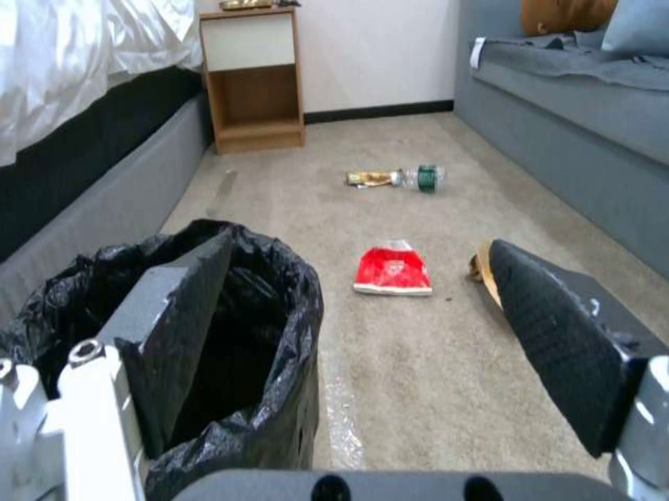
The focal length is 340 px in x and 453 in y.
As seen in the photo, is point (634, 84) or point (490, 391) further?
point (634, 84)

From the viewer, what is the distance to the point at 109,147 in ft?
2.853

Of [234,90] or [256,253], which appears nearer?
[256,253]

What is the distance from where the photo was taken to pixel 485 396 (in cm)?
55.3

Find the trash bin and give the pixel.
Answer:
(209,348)

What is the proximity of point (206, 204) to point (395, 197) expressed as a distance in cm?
62.5

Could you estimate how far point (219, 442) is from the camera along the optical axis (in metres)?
0.196

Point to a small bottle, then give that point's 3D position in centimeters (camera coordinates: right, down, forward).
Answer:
(421, 177), at (28.2, -18.0, 110.9)

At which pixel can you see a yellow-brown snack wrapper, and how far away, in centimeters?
(371, 178), 119.7 centimeters

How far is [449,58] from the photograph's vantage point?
177.8 cm

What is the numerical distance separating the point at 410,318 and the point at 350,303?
0.430 ft

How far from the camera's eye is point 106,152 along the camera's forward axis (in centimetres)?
85.8

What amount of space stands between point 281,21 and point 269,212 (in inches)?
26.11

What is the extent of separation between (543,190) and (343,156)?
72.8 centimetres

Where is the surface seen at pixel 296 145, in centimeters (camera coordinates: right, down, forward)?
(-17.4, -36.4, 156.4)

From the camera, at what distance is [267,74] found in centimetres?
163.9

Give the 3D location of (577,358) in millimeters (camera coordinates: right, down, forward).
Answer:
(66, 22, 93)

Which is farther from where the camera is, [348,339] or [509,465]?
[348,339]

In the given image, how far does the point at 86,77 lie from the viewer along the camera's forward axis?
0.699 meters

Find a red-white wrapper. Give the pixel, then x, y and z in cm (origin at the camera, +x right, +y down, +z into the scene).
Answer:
(392, 271), at (12.9, 3.4, 76.3)

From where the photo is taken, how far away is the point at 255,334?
0.417 m
